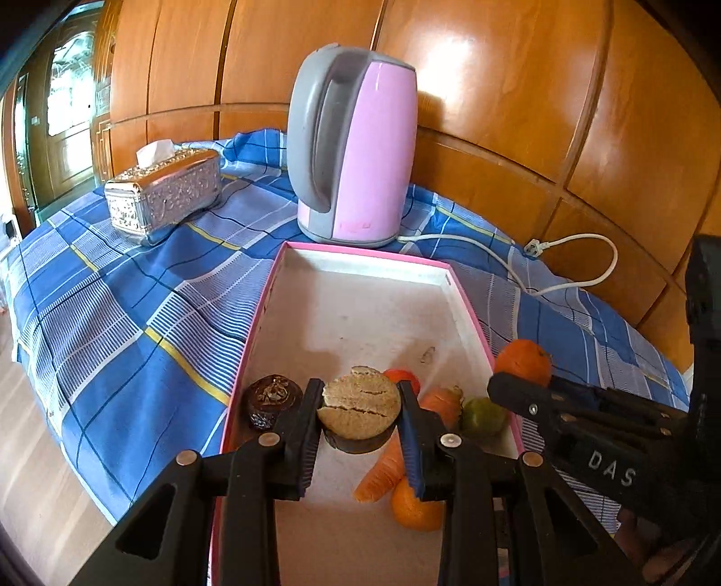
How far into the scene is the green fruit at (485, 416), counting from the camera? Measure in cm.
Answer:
Close to 16.9 centimetres.
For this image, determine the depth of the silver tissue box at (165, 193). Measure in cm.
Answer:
It's 27.7 centimetres away.
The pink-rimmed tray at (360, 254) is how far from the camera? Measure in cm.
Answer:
The pink-rimmed tray at (360, 254) sits about 28.9 centimetres away.
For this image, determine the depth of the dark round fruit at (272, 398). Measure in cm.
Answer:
Its depth is about 15.8 centimetres.
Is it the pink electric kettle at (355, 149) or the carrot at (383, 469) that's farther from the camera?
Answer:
The pink electric kettle is farther.
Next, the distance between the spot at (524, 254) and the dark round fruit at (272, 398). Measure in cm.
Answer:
That's roughly 49.1 centimetres.
